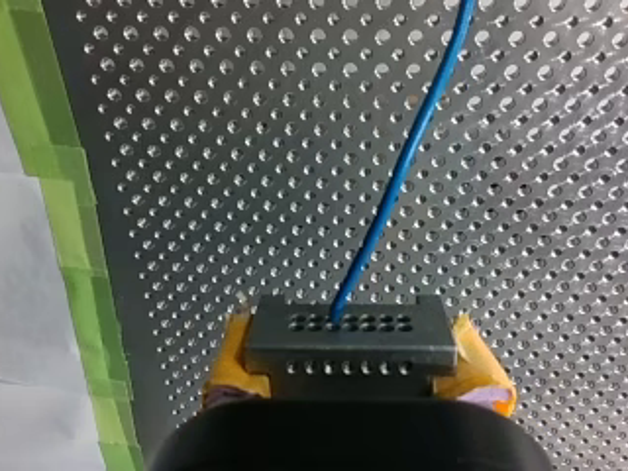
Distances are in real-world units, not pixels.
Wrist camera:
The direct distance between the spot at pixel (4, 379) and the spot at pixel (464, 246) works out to 18.4 inches.
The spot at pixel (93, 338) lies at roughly 21.1 inches from the camera.
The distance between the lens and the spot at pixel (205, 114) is 16.1 inches.
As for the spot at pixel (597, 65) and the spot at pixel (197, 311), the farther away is the spot at pixel (197, 311).
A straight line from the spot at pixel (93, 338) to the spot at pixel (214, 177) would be 8.2 inches long.
